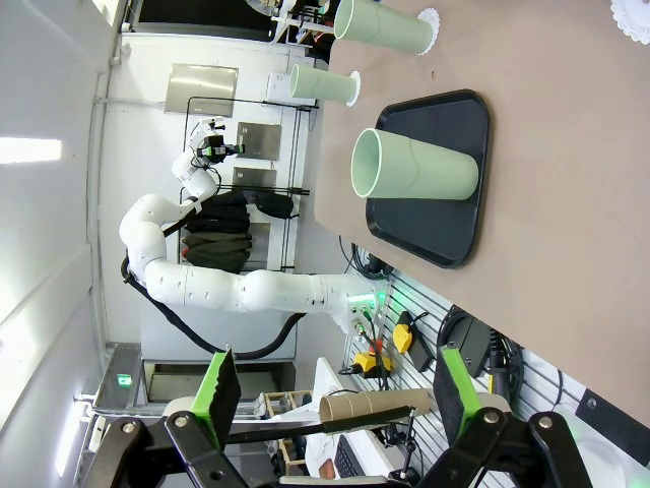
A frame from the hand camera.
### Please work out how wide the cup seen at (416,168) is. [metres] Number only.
0.074

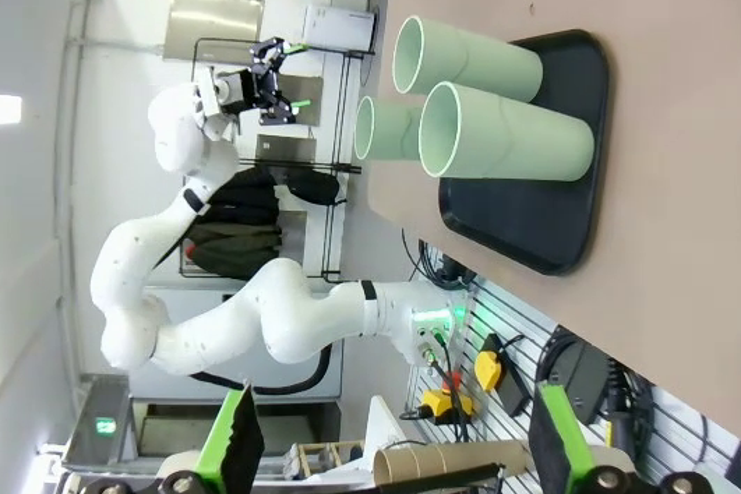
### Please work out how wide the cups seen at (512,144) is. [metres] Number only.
0.075

